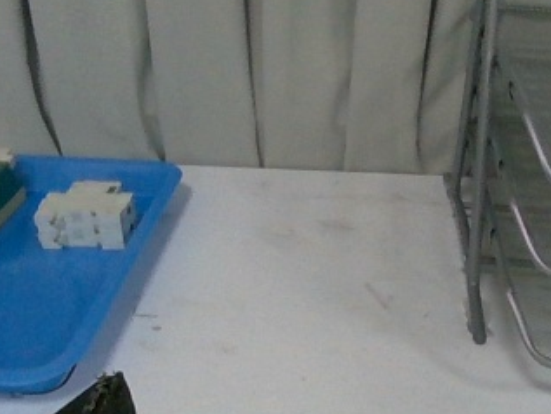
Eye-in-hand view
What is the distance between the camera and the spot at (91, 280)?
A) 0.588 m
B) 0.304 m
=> A) 0.588 m
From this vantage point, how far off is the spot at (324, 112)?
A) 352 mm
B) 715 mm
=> B) 715 mm
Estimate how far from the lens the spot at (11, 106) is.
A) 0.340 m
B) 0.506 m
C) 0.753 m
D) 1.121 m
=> C) 0.753 m
